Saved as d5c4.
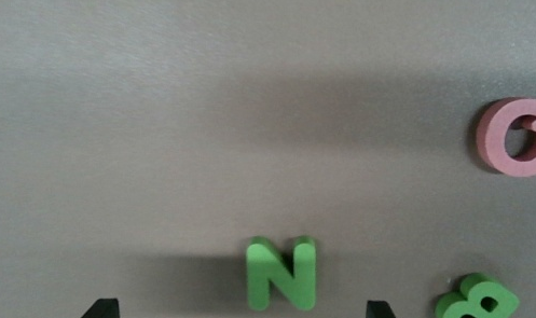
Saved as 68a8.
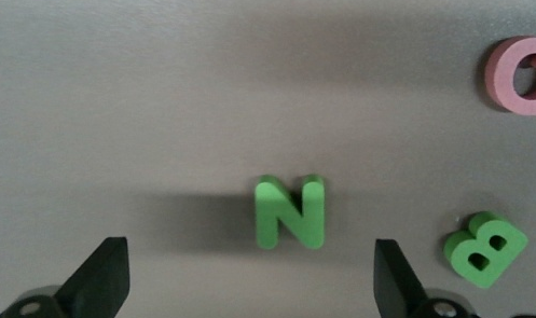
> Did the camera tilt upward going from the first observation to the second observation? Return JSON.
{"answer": "no"}
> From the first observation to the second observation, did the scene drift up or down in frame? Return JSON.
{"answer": "up"}
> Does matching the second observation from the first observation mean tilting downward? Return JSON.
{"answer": "yes"}
